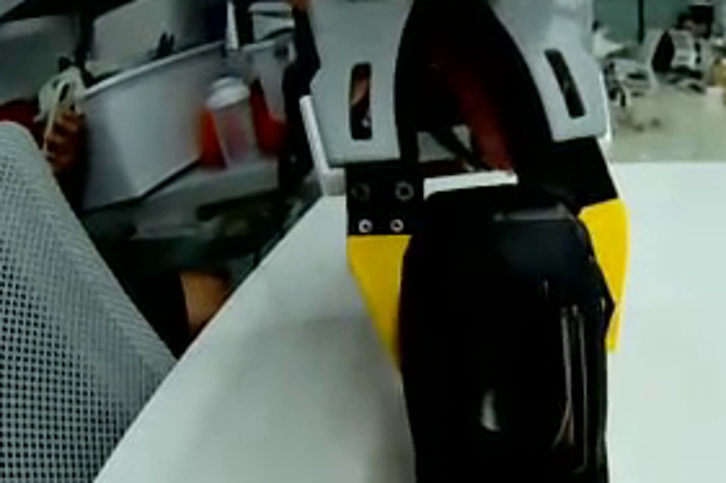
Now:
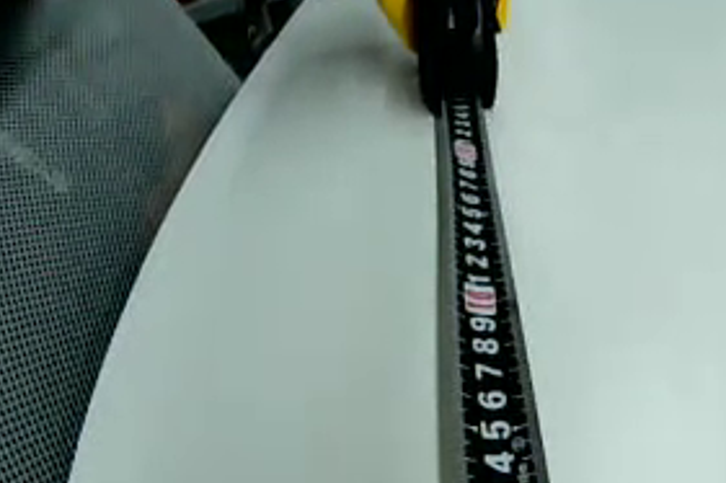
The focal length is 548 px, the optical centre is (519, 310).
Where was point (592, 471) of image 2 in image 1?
out of view
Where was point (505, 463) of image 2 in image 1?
out of view
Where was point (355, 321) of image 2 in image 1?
out of view
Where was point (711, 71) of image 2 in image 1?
out of view
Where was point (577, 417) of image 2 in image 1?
out of view
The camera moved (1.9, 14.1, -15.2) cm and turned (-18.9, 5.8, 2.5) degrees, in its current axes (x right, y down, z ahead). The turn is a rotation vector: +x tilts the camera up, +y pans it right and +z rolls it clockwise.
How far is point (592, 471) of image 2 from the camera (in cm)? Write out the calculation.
Match in image 1: out of view, so can't triangulate
Depth ≈ 15.6 cm
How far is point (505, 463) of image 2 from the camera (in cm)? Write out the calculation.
Match in image 1: out of view, so can't triangulate
Depth ≈ 13.6 cm
